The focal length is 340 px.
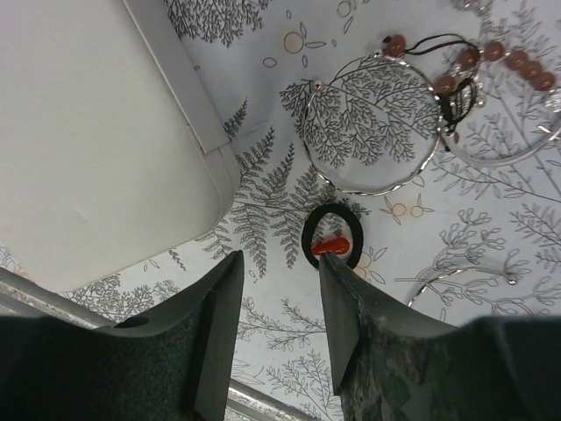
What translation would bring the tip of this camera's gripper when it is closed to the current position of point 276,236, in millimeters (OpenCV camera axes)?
(-3, -7, 39)

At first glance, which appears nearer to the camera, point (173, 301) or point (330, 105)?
point (173, 301)

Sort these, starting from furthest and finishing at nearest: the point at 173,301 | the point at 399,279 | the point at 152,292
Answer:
the point at 152,292 → the point at 399,279 → the point at 173,301

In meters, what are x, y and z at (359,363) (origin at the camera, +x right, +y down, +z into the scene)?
(0.016, 0.032, 0.073)

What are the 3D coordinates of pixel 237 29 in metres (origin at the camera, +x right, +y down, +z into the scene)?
(-0.021, -0.085, 0.157)

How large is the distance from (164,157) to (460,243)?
15.0 cm

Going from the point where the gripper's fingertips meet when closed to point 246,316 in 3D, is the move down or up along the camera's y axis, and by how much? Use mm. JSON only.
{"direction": "down", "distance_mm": 43}

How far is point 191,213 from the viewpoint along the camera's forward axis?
0.443 feet

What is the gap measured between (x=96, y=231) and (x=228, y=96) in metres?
0.086

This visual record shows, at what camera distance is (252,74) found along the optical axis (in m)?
0.163

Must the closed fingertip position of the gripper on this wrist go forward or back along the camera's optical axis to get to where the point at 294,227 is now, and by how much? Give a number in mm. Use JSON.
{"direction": "forward", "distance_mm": 36}

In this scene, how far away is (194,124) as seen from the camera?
0.130 meters

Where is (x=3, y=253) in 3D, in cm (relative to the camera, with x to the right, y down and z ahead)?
(-17.8, 2.4, 21.5)

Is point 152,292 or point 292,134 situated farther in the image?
point 152,292

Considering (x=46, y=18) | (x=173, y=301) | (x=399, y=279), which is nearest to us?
(x=173, y=301)

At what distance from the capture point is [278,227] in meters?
0.187

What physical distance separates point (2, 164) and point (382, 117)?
16.3 centimetres

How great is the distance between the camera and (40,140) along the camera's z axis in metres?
0.130

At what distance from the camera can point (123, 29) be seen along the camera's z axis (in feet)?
0.381

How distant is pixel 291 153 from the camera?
17.3 centimetres

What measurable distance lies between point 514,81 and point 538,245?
83 millimetres

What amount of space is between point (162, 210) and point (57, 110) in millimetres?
53

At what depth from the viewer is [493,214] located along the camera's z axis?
0.561ft

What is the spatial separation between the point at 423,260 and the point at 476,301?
0.039 meters

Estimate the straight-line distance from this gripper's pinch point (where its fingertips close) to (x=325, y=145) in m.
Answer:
0.060

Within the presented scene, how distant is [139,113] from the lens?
0.406 feet

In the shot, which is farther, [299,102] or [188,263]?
[188,263]
